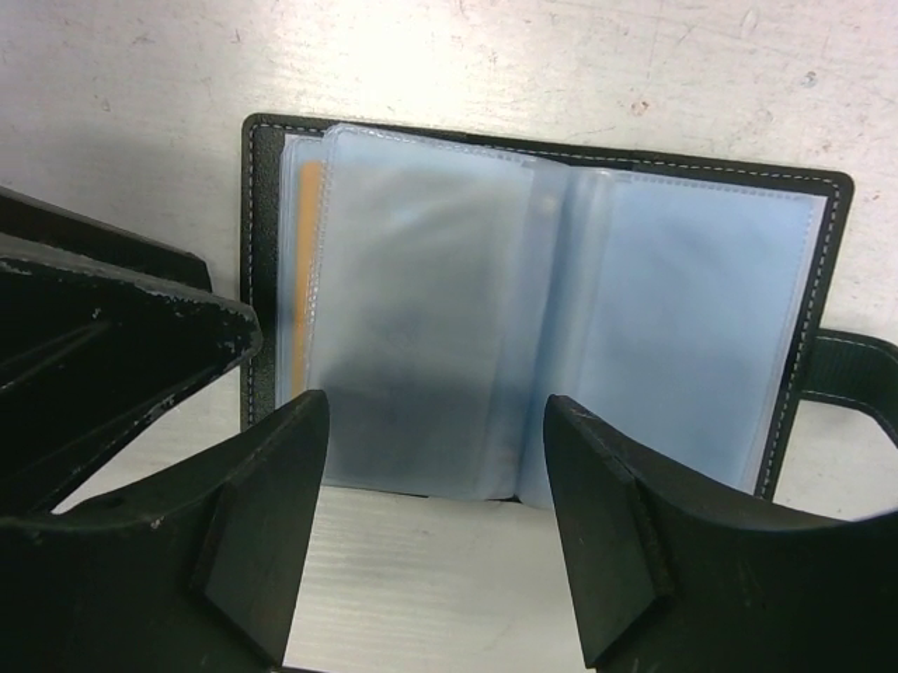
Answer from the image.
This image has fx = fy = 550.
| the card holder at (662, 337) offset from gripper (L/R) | 6.4 centimeters to the right. |
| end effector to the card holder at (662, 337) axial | 1.8 centimeters. |
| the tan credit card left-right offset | 3.1 centimeters to the left. |
